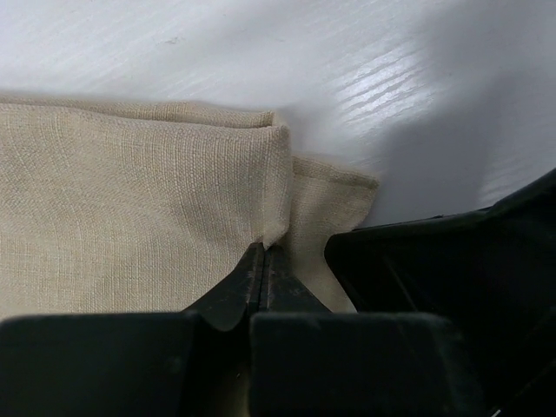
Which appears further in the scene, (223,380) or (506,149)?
(506,149)

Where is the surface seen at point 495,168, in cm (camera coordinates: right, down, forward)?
(8.7, -1.8, 13.6)

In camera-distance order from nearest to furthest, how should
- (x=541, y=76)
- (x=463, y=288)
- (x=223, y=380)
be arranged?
(x=223, y=380), (x=463, y=288), (x=541, y=76)

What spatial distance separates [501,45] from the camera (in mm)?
126

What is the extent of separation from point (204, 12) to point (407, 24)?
7.7 centimetres

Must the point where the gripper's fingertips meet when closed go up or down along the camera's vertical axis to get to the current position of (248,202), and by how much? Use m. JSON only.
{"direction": "up", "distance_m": 0.021}

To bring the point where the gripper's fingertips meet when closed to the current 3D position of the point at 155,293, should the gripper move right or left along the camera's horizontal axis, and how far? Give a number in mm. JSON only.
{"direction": "left", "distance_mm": 53}

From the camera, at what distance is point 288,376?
3.1 centimetres

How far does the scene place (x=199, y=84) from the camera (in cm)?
13.8

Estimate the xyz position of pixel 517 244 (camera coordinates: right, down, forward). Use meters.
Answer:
(0.052, 0.007, 0.073)

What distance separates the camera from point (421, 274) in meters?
0.099

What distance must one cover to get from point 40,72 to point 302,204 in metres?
0.123

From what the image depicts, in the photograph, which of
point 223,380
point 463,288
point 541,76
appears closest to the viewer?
point 223,380

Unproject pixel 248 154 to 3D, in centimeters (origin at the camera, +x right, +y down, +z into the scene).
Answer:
(-1.2, -2.2, 12.9)

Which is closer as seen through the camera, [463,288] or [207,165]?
[463,288]

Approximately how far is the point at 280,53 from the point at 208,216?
71mm

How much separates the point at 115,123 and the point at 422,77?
122 mm

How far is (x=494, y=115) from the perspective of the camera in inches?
5.18

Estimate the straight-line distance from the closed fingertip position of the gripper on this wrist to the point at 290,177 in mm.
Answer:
35

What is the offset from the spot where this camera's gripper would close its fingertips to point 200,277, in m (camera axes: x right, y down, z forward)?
(-0.031, 0.013, 0.005)

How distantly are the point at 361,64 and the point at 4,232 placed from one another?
17.5 cm

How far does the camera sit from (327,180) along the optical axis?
14.1cm

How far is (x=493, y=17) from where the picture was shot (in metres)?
0.123

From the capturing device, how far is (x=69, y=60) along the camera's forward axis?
13.9 centimetres

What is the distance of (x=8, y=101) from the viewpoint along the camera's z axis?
14.5cm

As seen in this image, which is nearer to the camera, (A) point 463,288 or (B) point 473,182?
(A) point 463,288

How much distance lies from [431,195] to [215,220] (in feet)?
0.298
